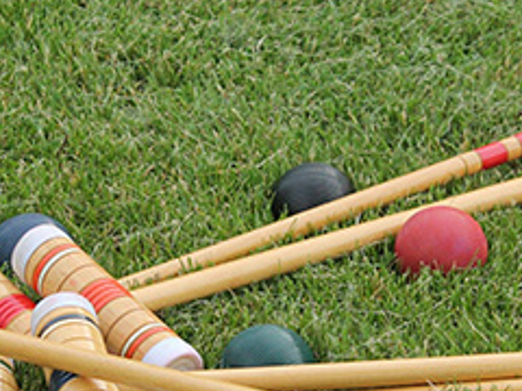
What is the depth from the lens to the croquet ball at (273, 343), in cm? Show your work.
Opposite edges: (220, 359), (314, 353)
Actual span across the line of sight ≈ 19.7 cm
Span in the image = √((314 − 220)² + (359 − 353)²) = 94 px
Focal length ≈ 1280 px
Distance from the camera = focal length × actual span / span in the image = 1280 × 19.7 / 94 = 268.3 cm
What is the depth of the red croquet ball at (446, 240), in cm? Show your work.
Opposite edges: (394, 240), (487, 240)
Actual span across the line of sight ≈ 22.0 cm
Span in the image = 487 − 394 = 93 px
Distance from the camera = focal length × actual span / span in the image = 1280 × 22.0 / 93 = 302.8 cm
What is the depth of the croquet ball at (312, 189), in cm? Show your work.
Opposite edges: (271, 211), (351, 181)
Actual span across the line of sight ≈ 21.9 cm
Span in the image = √((351 − 271)² + (211 − 181)²) = 85 px
Distance from the camera = focal length × actual span / span in the image = 1280 × 21.9 / 85 = 329.8 cm
